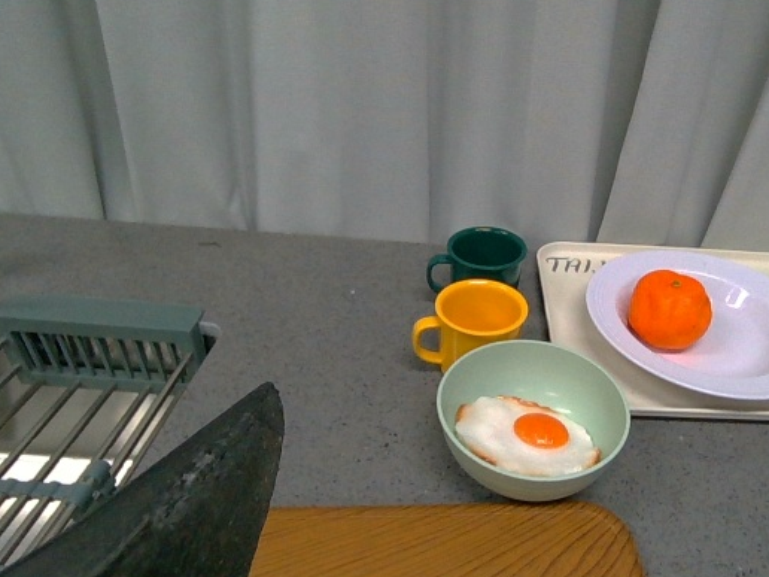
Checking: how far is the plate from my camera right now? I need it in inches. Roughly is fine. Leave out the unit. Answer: 23
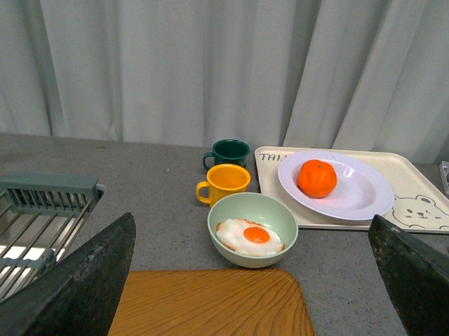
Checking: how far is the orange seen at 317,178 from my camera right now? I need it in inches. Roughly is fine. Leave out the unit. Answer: 21
